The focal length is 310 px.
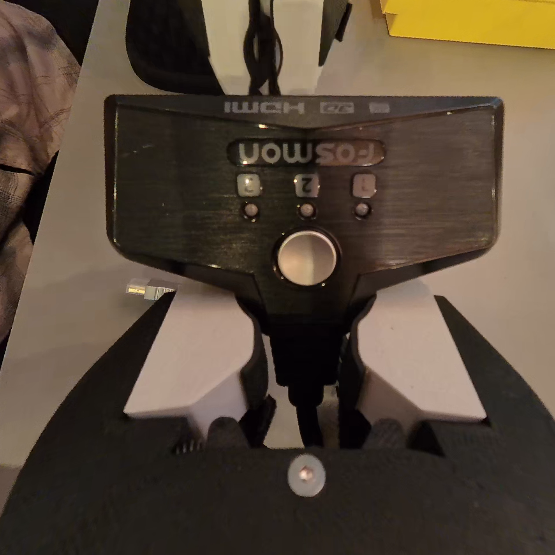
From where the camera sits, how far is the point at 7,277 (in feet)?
0.891

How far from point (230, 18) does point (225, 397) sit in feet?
0.627

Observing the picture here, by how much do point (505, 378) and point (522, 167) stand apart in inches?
12.24

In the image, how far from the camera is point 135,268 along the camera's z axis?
23.3cm

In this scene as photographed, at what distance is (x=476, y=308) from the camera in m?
0.239

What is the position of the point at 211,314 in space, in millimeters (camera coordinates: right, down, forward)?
(-17, 10, 88)

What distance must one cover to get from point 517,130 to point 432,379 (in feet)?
1.156

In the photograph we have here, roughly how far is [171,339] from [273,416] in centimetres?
15.2

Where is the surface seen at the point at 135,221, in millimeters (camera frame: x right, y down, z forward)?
(-34, -14, 81)

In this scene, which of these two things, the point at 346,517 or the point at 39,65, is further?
the point at 39,65

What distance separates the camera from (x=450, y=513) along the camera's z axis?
0.046m

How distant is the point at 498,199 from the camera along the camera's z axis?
0.071m

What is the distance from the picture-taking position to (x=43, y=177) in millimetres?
292

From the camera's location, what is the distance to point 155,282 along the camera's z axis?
22.2cm

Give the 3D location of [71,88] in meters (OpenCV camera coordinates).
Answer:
(-0.196, -0.183, 0.312)

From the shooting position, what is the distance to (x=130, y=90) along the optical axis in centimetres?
27.2

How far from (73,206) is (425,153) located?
0.832ft

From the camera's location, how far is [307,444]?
118mm

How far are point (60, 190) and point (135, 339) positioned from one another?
220mm

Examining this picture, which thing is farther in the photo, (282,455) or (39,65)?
(39,65)
